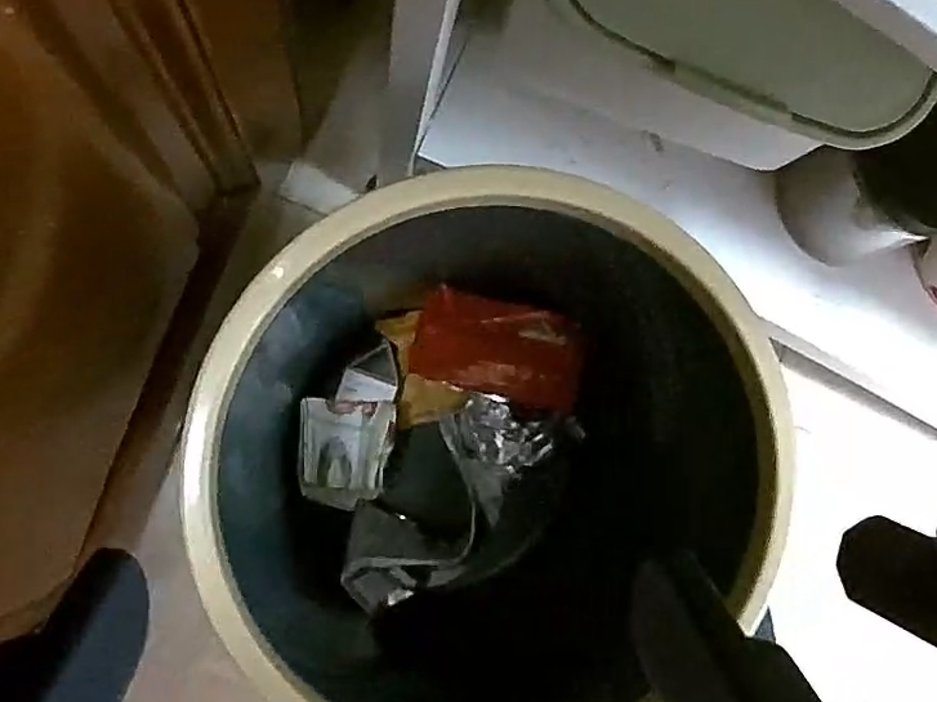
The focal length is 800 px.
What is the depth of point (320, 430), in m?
0.435
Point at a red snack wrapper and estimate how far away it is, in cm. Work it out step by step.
Position in the image: (474, 343)
Edge pixels: (419, 325), (580, 370)
Span in the image = √((580 − 419)² + (370 − 325)²) = 167 px
Physical span ≈ 9.2 cm
Depth = focal length × physical span ÷ span in the image = 800 × 9.2 ÷ 167 = 44.1 cm
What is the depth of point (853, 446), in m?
0.507
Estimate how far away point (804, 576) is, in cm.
51.1
